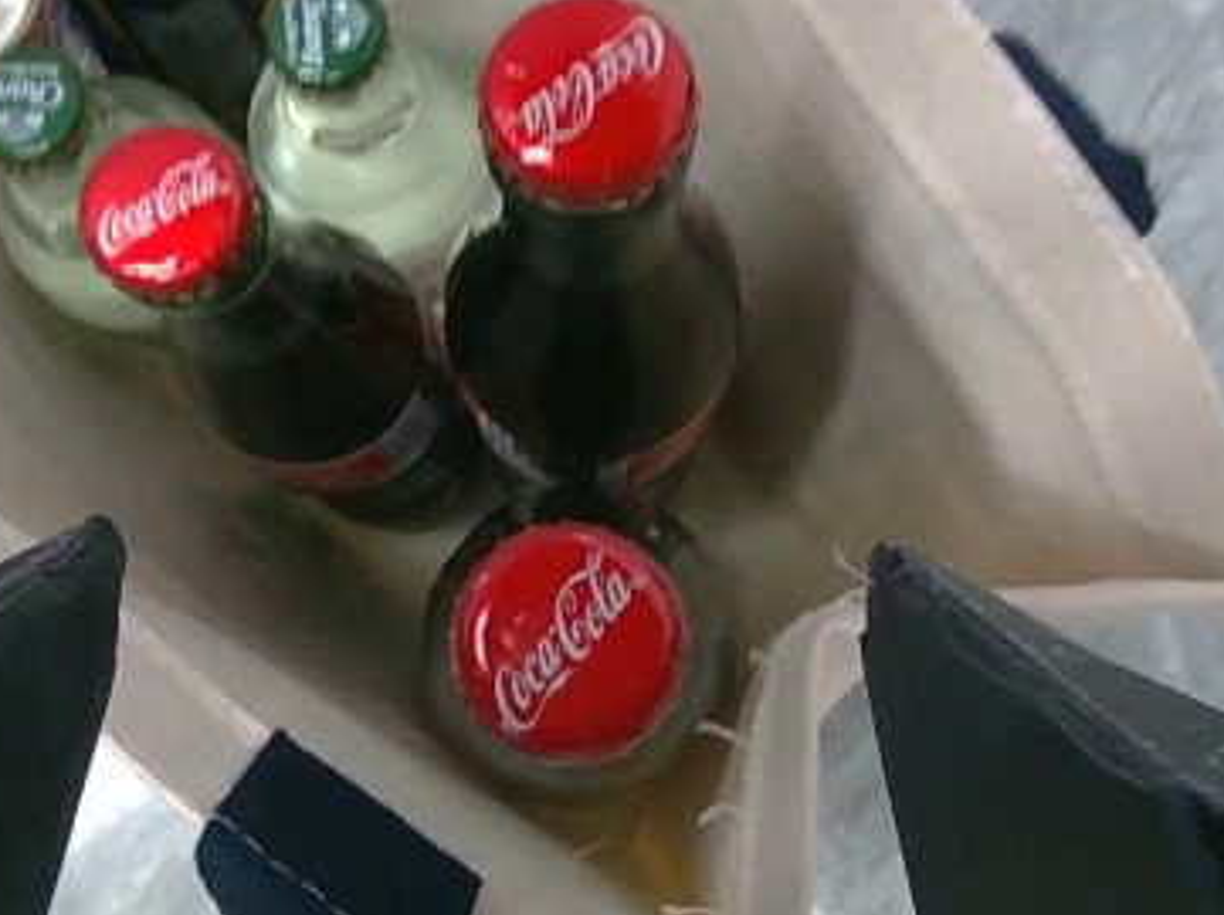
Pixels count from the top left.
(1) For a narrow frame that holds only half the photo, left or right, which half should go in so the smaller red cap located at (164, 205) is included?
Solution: left
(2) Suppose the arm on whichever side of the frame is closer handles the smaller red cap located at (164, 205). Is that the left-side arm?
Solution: yes
